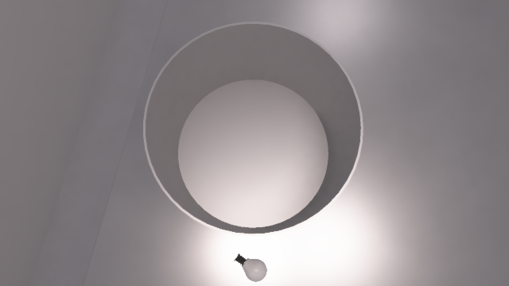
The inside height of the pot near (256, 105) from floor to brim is 14.8 cm.
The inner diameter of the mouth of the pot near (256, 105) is 20.2 cm.
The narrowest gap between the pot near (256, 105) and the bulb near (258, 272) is 2.6 cm.
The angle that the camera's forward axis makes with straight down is 11 degrees.
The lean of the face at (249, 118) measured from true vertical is 90 degrees.
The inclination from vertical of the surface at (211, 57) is 3 degrees.
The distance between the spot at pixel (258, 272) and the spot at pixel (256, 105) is 20.2 cm.
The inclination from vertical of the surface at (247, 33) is 1 degree.
